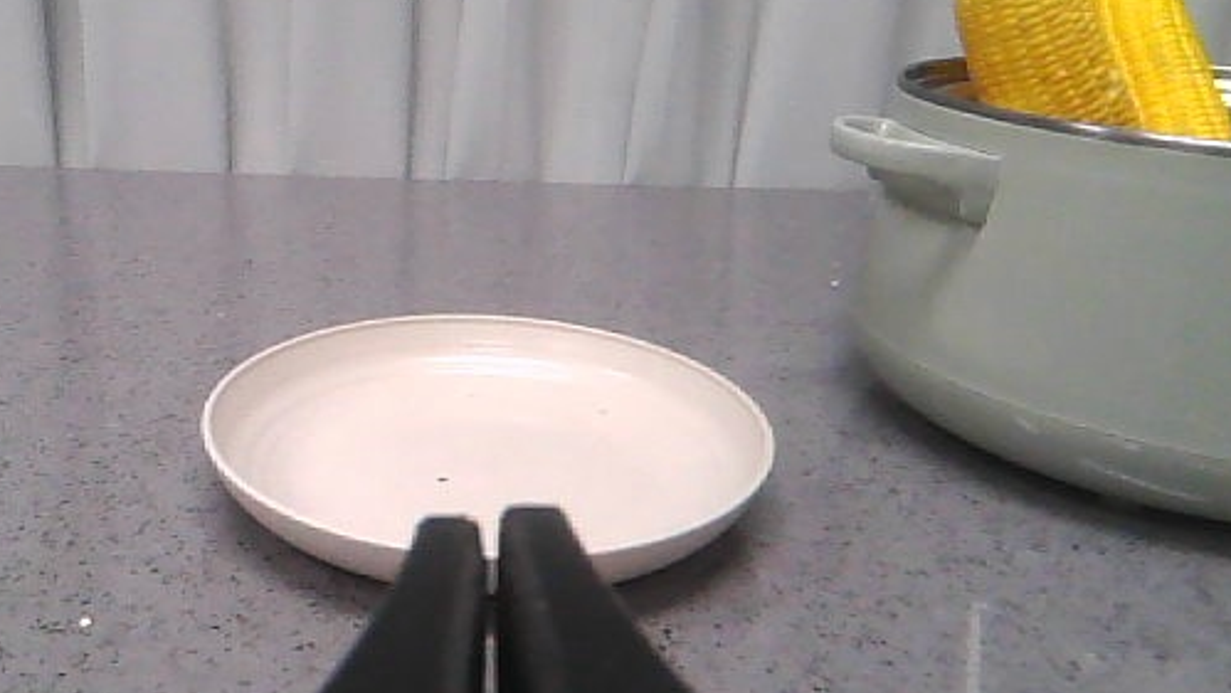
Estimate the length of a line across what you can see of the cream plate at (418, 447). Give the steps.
Actual span ≈ 18.7 cm
Endpoints: (208, 447), (773, 447)
Span in pixels = 773 - 208 = 565 px
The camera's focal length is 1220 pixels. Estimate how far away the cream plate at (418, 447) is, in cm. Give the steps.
Distance = focal length × actual span / span in pixels = 1220 × 18.7 / 565 = 40.4 cm
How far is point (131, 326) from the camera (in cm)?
56.7
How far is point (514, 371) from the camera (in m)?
0.498
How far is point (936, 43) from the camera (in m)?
0.890
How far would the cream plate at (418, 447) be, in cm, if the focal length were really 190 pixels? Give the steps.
Distance = focal length × actual span / span in pixels = 190 × 18.7 / 565 = 6.3 cm
